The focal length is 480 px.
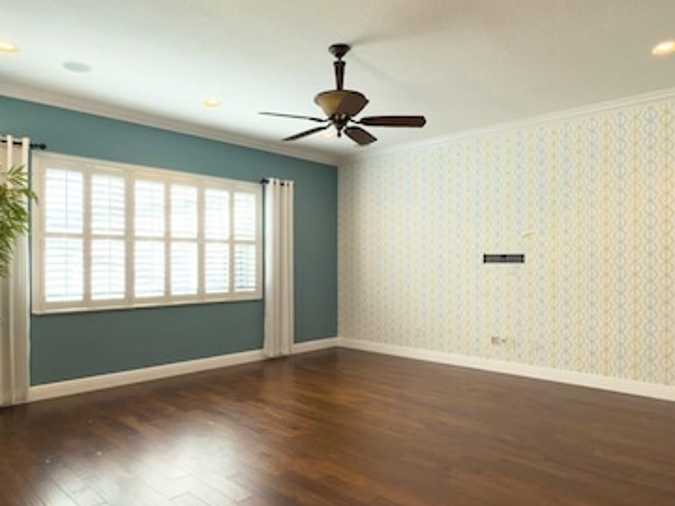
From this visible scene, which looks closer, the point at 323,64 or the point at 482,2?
the point at 482,2

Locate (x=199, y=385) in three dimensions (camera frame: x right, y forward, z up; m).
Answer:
(-1.40, 4.72, -1.33)

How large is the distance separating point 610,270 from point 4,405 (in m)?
5.65

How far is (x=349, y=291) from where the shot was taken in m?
7.04

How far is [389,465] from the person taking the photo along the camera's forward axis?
2925 millimetres

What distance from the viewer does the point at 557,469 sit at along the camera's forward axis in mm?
2947

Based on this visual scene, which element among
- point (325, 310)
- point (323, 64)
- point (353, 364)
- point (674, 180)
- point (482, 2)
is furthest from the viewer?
point (325, 310)

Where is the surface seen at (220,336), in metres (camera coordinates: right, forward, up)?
(-1.41, 5.60, -0.99)

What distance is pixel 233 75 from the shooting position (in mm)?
3873

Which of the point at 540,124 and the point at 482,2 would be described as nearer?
the point at 482,2

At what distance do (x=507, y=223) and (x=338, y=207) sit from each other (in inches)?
100

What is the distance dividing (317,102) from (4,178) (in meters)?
2.71

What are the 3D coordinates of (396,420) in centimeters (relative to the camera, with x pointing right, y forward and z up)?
(44, 376, -131)

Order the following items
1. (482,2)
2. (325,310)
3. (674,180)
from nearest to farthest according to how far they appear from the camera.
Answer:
1. (482,2)
2. (674,180)
3. (325,310)

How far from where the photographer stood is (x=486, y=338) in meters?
5.63

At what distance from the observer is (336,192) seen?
7.18m

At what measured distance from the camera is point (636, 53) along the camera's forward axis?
3.63 metres

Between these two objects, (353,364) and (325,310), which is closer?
(353,364)

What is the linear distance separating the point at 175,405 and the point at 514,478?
2.72 metres

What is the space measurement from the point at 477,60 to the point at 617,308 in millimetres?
2777

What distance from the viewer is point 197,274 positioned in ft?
17.8

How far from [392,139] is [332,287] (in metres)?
2.30

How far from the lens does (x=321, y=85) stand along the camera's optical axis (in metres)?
4.13
